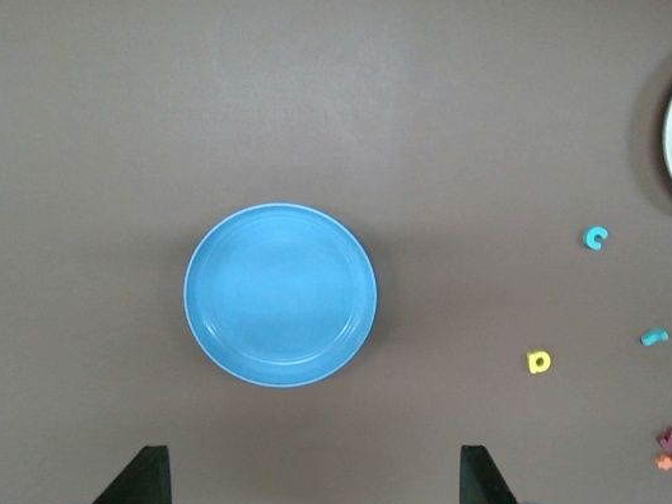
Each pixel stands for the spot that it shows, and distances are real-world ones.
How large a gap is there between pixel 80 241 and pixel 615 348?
0.609 metres

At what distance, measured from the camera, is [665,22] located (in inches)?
19.75

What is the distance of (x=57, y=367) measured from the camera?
539mm

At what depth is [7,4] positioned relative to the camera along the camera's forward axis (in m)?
0.472

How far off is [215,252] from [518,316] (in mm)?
342

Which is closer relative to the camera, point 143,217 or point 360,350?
point 143,217

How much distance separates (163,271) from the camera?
52.5 cm

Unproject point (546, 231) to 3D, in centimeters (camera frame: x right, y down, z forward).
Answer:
(23.1, -2.3, 53.7)

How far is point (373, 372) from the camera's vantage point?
1.828ft

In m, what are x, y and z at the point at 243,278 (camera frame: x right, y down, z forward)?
(-0.097, 0.028, 0.524)

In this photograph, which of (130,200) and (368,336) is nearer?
(130,200)

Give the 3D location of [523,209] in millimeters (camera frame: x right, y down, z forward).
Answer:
(203, -46, 531)

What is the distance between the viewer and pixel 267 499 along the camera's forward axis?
0.581m

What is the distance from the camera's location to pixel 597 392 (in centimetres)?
57.6

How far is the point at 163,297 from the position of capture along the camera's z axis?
530 millimetres

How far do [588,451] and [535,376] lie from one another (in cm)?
13.0

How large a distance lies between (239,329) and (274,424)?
0.125 metres

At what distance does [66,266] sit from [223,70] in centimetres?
26.0

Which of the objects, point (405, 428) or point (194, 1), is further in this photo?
point (405, 428)

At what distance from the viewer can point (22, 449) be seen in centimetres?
55.4

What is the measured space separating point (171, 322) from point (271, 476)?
21.9 centimetres
